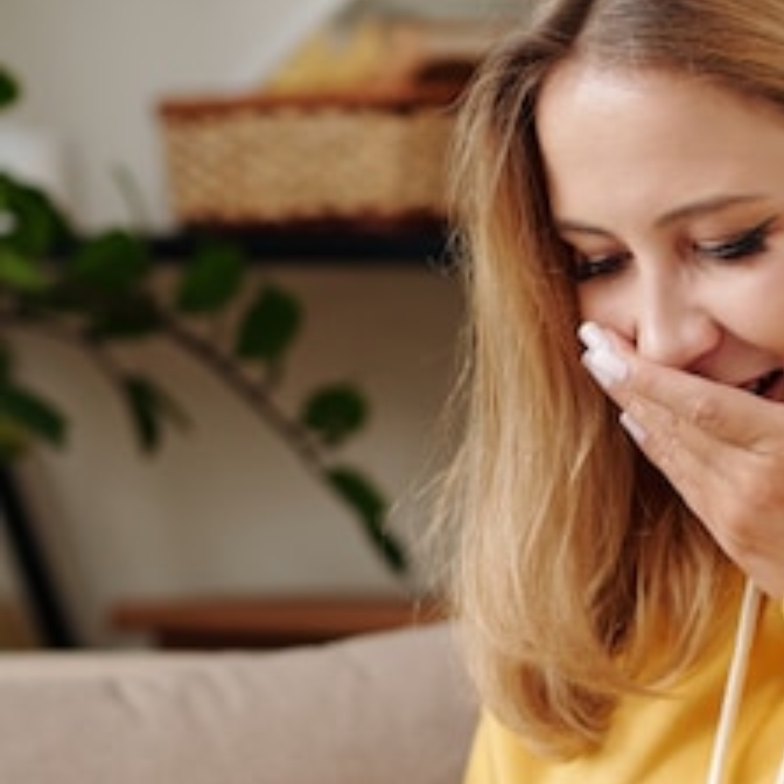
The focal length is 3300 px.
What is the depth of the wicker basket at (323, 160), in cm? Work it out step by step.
Endpoints: (162, 158), (450, 158)
True size ~ 25.7 cm
Apparent size = 450 - 162 = 288 px
Distance from the camera = focal length * true size / apparent size = 3300 * 25.7 / 288 = 294.5 cm
